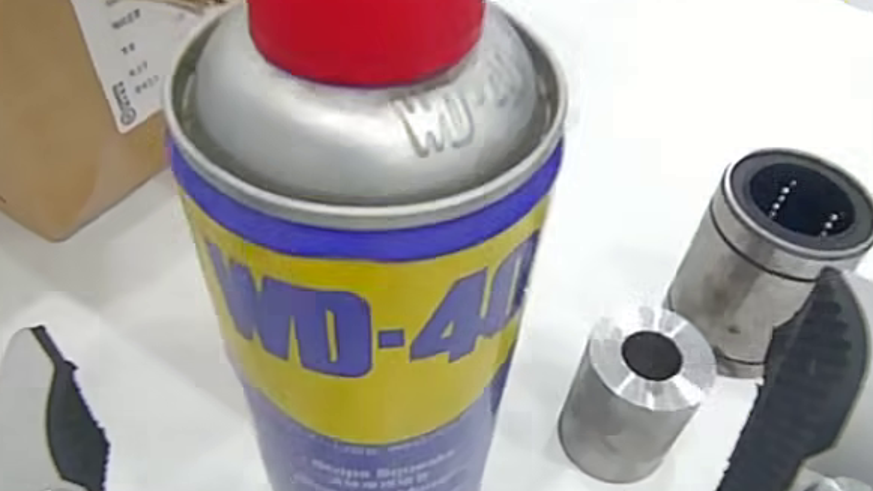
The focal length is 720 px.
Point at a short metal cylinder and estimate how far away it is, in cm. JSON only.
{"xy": [646, 367], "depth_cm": 21.8}
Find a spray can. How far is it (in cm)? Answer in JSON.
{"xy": [367, 131], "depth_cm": 9.2}
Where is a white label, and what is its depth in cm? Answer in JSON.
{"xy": [132, 36], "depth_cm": 27.0}
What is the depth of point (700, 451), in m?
0.248
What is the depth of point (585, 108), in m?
0.366
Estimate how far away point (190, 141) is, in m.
0.098
